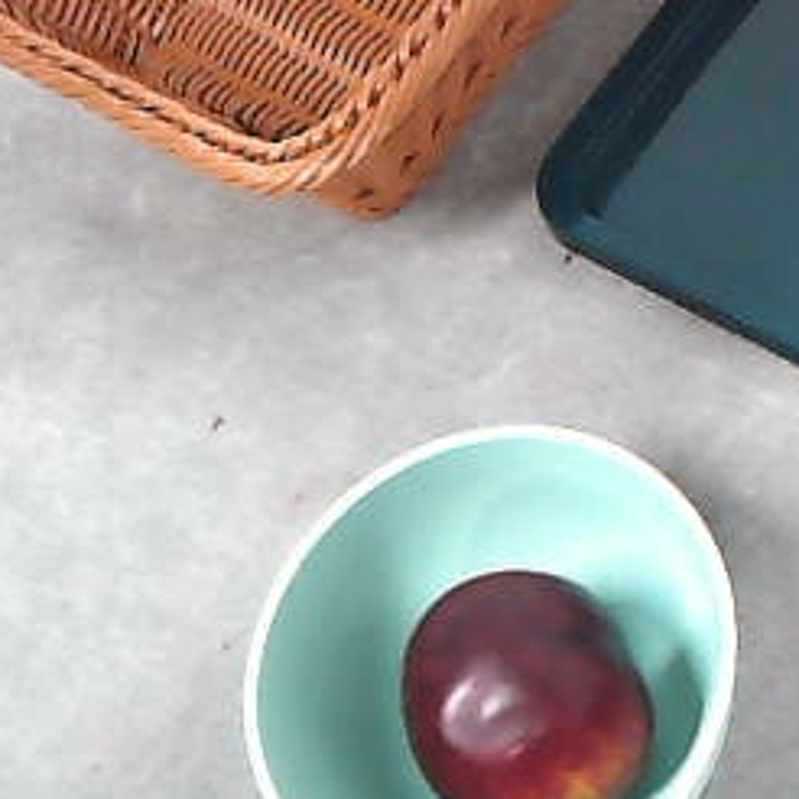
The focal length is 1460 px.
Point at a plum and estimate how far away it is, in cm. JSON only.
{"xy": [521, 699], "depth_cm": 33.4}
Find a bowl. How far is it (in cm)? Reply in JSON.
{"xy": [345, 615], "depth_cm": 39.2}
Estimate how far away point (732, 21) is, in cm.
46.7
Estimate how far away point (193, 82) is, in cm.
52.1
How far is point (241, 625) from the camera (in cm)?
42.8
